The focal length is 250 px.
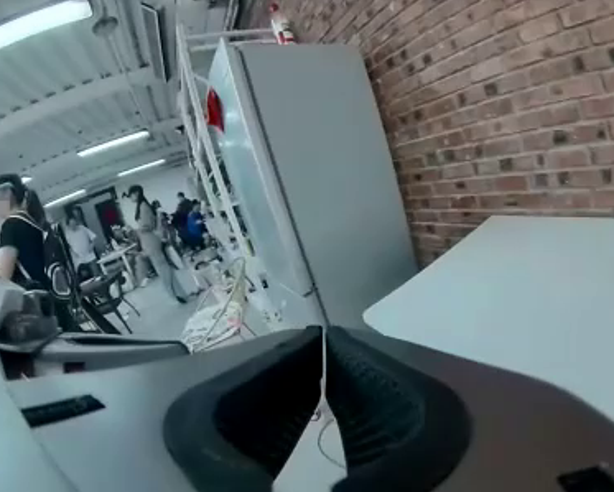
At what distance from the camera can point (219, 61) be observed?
2.109 feet

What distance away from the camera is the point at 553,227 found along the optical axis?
499mm

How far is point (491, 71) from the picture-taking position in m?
0.503

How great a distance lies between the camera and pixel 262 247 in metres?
1.037

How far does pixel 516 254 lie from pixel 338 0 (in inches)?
49.25

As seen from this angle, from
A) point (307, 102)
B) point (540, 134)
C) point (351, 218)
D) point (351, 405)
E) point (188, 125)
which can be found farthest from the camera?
point (188, 125)

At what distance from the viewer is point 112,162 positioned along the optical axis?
349.2 centimetres

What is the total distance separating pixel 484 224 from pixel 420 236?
382mm

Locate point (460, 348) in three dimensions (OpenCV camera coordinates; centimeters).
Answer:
(24.4, 17.4, 35.8)

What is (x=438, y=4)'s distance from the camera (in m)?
0.501

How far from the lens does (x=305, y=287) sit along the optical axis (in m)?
0.823

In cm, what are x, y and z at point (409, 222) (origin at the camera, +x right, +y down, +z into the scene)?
(47.5, -9.9, 109.8)

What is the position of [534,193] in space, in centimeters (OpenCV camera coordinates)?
(68.1, -13.4, 56.6)

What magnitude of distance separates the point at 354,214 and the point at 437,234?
1.319 feet

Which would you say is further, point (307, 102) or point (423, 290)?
point (307, 102)

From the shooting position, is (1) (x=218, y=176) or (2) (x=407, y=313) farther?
(1) (x=218, y=176)

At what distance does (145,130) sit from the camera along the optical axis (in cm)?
348.4

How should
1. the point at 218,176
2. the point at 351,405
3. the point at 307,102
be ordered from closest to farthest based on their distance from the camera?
1. the point at 351,405
2. the point at 307,102
3. the point at 218,176

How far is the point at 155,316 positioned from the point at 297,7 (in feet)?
10.765

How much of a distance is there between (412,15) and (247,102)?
0.666 meters

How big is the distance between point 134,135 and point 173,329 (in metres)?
3.190

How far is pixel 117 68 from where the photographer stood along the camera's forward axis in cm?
209.2
